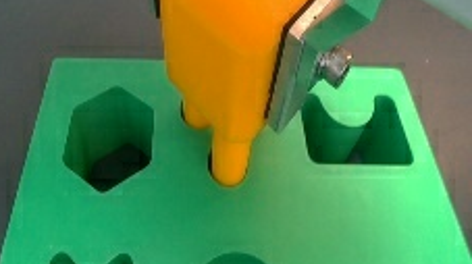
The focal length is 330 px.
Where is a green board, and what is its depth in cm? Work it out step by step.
Location: (344, 225)
Edge pixels: (11, 219), (454, 219)
Apparent size = 454 - 11 = 443 px
True size ≈ 22.5 cm
Distance from the camera = focal length * true size / apparent size = 330 * 22.5 / 443 = 16.8 cm
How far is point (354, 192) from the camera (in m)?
0.17
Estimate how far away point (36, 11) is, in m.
0.29
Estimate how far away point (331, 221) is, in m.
0.16
